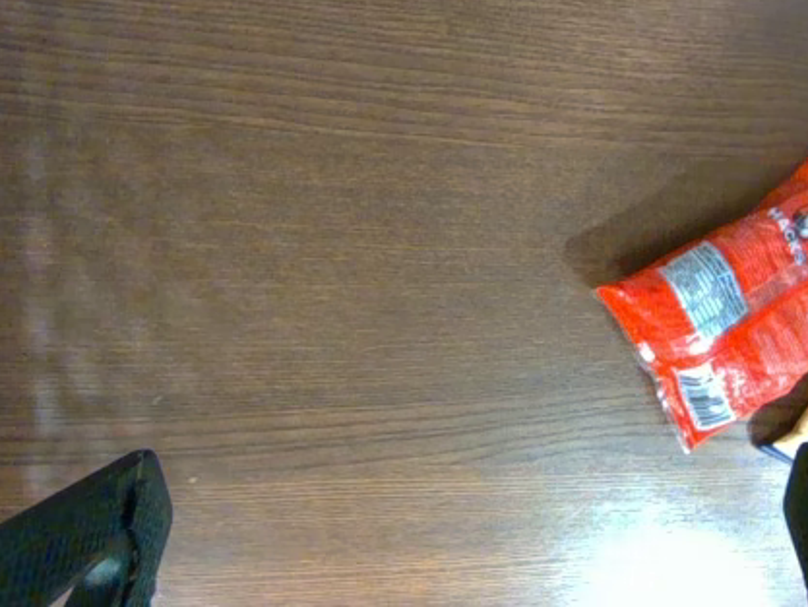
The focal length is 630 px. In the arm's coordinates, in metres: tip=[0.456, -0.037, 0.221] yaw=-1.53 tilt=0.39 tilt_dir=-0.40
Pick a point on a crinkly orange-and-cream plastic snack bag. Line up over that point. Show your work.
Crinkly orange-and-cream plastic snack bag: pixel (754, 303)
Going straight down, the gripper lands at: (401, 279)
Gap right in the picture ~ 0.176 m
Gap up in the picture ~ -0.010 m
Picture right, in the arm's axes = (cos(yaw), sin(yaw)) = (cos(-1.53), sin(-1.53)) = (0.041, -0.999)
Picture up, in the arm's axes = (-sin(yaw), cos(yaw)) = (0.999, 0.041)
Move = gap right * picture right + gap up * picture up = 0.176 * (0.041, -0.999) + (-0.010) * (0.999, 0.041) = (-0.003, -0.176) m
New position = tip + move = (0.456, -0.037) + (-0.003, -0.176) = (0.453, -0.213) m
Distance to move = sqrt((-0.003)**2 + (-0.176)**2) = 0.176 m
Lined up already (within 0.02 m)? 0.176 >= 0.02, so no
